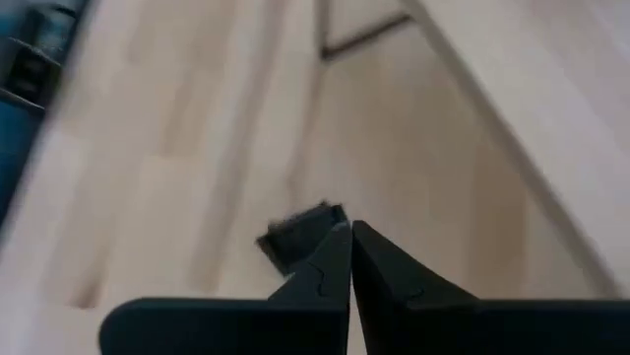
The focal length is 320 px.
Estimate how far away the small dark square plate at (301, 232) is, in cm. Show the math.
Real size ~ 6.4 cm
Opposite edges: (270, 259), (329, 204)
Size in pixels = sqrt((329 - 270)**2 + (259 - 204)**2) = 81 px
Distance = focal length * real size / size in pixels = 320 * 6.4 / 81 = 25.3 cm
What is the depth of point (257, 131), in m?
0.276
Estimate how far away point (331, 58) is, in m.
0.290
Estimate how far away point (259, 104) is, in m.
0.282
